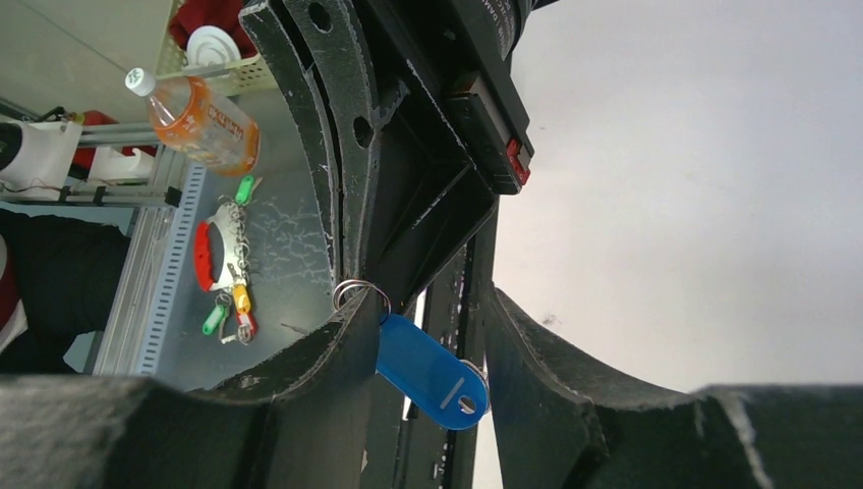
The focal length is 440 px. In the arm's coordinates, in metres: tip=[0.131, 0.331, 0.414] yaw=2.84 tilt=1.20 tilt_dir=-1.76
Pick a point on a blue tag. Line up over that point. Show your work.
Blue tag: pixel (439, 382)
Going straight down, the gripper lands at: (526, 353)
Error right in the picture ≈ -0.002 m
Error up in the picture ≈ -0.029 m
Picture right, in the arm's axes = (cos(yaw), sin(yaw)) = (cos(2.84), sin(2.84)) = (-0.955, 0.297)
Picture up, in the arm's axes = (-sin(yaw), cos(yaw)) = (-0.297, -0.955)
Move = error right × picture right + error up × picture up = -0.002 × (-0.955, 0.297) + (-0.029) × (-0.297, -0.955) = (0.011, 0.027) m
Goal = tip + move = (0.131, 0.331) + (0.011, 0.027) = (0.142, 0.358) m
Distance to move = √(0.011² + 0.027²) = 0.029 m
Already lined up (within 0.02 m)? 0.029 ≥ 0.02, so no
